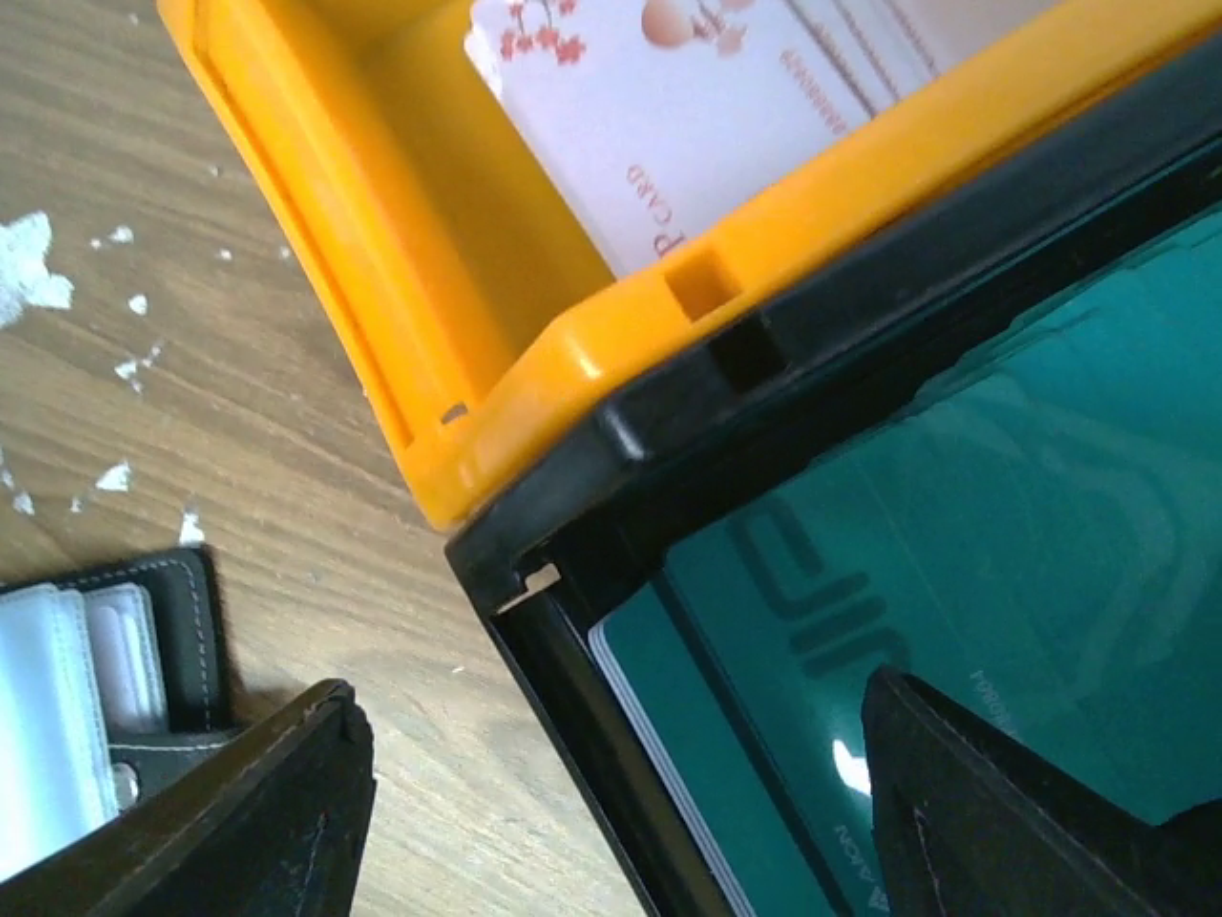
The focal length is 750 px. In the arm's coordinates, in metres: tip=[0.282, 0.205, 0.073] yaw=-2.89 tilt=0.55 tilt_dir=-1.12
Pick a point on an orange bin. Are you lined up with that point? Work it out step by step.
Orange bin: at (485, 272)
Where the gripper would land: (630, 691)
Gap right in the image ≈ -0.033 m
Gap up in the image ≈ 0.079 m
Image right, in the arm's axes = (cos(yaw), sin(yaw)) = (cos(-2.89), sin(-2.89)) = (-0.969, -0.249)
Image up, in the arm's axes = (-sin(yaw), cos(yaw)) = (0.249, -0.969)
Move = gap right × image right + gap up × image up = -0.033 × (-0.969, -0.249) + 0.079 × (0.249, -0.969) = (0.052, -0.068) m
Target = tip + move = (0.282, 0.205) + (0.052, -0.068) = (0.334, 0.137) m
Length of the move = √(0.052² + (-0.068)²) = 0.086 m
Lined up (within 0.02 m)? 0.086 ≥ 0.02, so no
